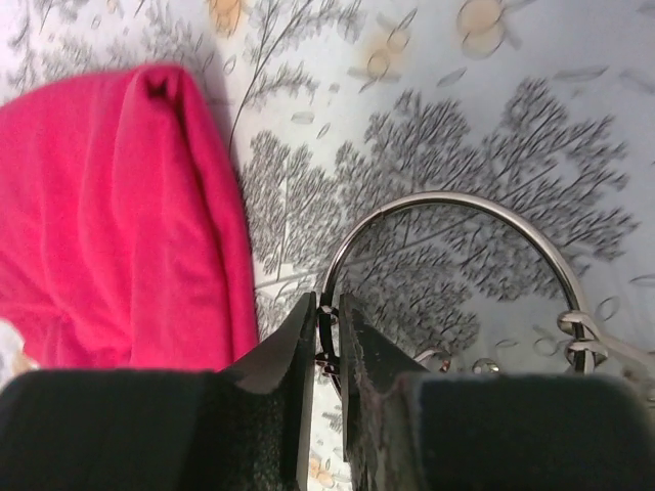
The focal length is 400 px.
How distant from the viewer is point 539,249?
10.7 cm

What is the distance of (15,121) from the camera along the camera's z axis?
23.1cm

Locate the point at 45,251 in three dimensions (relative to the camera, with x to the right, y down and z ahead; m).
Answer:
(-0.179, 0.001, 0.248)

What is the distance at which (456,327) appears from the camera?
0.130m

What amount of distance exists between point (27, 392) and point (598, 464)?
4.6 centimetres

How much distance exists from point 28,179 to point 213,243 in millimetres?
155

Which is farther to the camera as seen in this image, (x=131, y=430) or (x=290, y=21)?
(x=290, y=21)

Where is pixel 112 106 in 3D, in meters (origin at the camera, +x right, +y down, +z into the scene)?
(-0.097, -0.064, 0.176)

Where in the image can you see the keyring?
[450,195]

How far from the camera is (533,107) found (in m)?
0.101

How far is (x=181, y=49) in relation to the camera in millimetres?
163

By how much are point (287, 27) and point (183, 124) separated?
0.050 m

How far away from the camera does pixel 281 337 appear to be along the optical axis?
0.327ft

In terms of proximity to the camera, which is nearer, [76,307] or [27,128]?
[27,128]

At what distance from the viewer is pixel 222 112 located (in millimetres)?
160

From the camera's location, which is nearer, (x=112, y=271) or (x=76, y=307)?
(x=112, y=271)

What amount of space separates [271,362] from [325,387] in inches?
3.82

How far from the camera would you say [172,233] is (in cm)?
17.4
